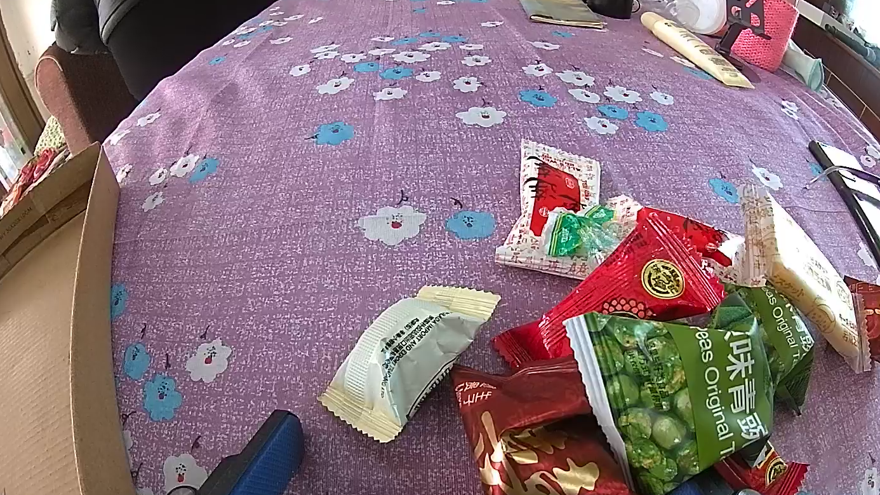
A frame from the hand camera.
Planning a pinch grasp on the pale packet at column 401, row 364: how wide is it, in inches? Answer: 1.0 inches
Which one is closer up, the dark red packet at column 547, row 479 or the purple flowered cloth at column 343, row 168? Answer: the dark red packet
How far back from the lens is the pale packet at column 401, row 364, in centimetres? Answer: 10.6 centimetres
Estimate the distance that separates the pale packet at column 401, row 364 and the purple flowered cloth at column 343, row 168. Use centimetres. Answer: 12.0 centimetres
